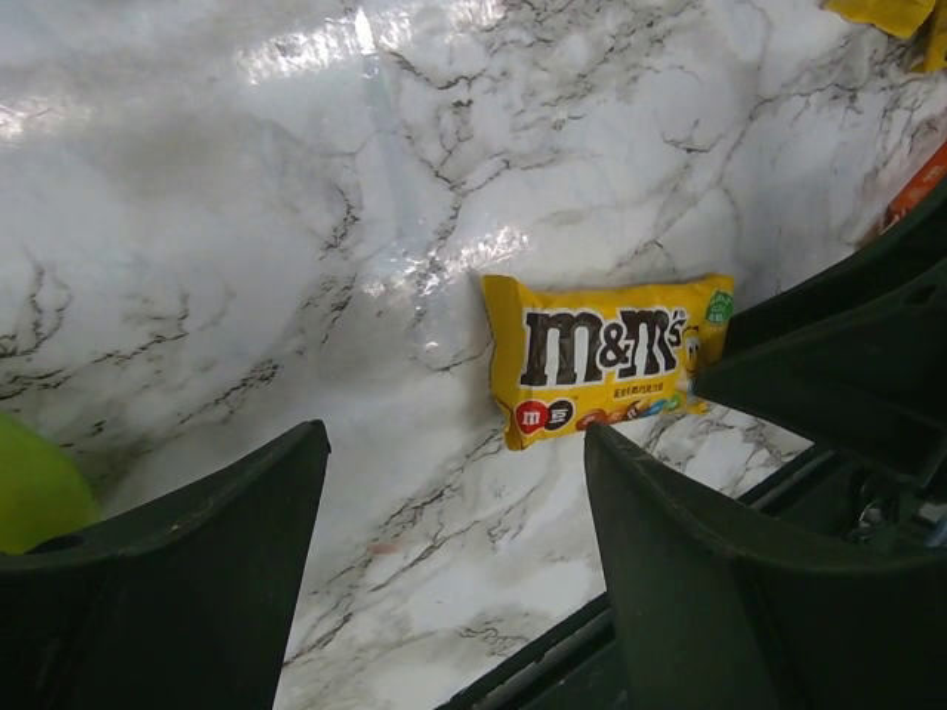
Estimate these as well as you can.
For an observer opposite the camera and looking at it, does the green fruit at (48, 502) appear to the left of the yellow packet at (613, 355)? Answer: no
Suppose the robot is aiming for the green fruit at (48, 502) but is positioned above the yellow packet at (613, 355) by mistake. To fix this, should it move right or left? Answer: left
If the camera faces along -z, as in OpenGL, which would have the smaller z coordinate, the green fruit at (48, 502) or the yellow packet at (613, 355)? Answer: the yellow packet
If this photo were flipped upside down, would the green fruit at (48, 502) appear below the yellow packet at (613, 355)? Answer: no
